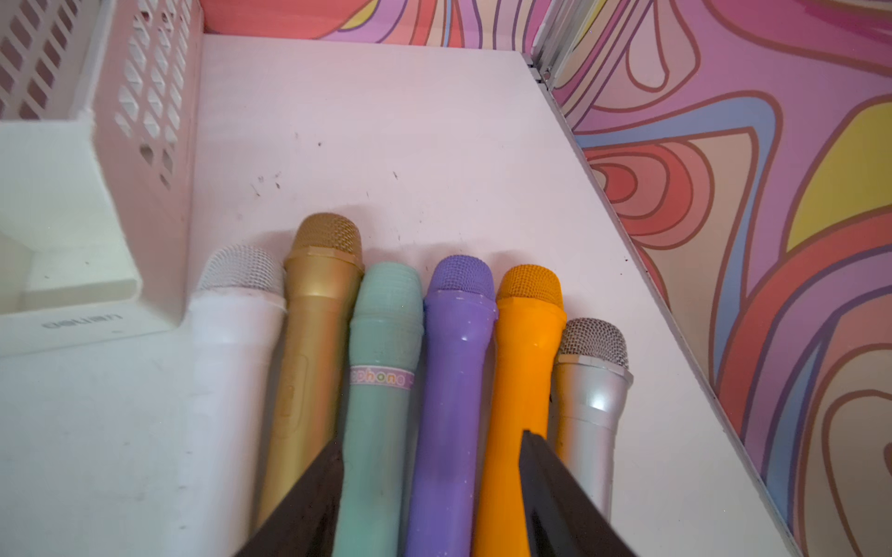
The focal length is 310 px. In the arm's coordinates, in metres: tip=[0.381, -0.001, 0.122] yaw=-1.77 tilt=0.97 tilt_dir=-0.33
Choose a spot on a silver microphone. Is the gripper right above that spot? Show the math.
Silver microphone: at (593, 378)
Going straight down, the gripper lands at: (404, 456)
Gap right in the image ≈ 0.112 m
Gap up in the image ≈ 0.042 m
Image right, in the arm's axes = (cos(yaw), sin(yaw)) = (cos(-1.77), sin(-1.77)) = (-0.198, -0.980)
Image up, in the arm's axes = (-sin(yaw), cos(yaw)) = (0.980, -0.198)
Move = gap right × image right + gap up × image up = 0.112 × (-0.198, -0.980) + 0.042 × (0.980, -0.198) = (0.019, -0.118) m
Target = tip + move = (0.381, -0.001) + (0.019, -0.118) = (0.400, -0.119) m
Distance to move = √(0.019² + (-0.118)²) = 0.120 m
Lined up (within 0.02 m)? 0.120 ≥ 0.02, so no
